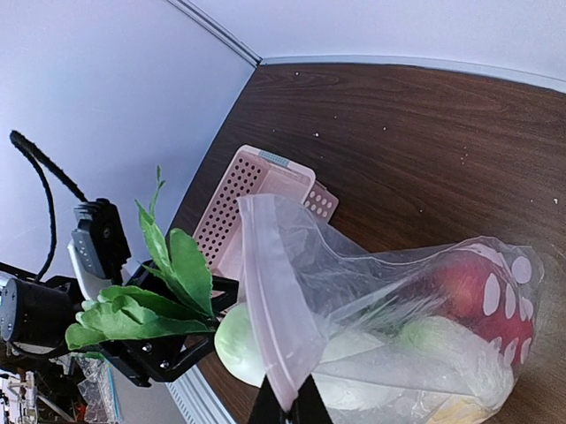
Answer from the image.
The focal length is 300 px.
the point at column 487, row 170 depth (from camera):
324 mm
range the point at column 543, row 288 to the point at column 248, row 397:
467 mm
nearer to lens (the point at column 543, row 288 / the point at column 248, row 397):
the point at column 543, row 288
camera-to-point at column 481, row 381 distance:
223 mm
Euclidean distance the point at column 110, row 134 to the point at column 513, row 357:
898 mm
